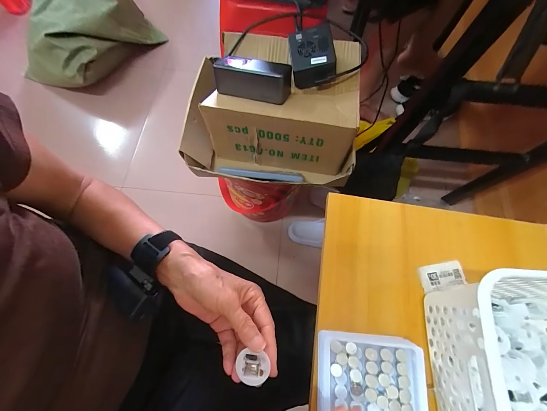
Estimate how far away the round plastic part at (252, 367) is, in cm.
23.4
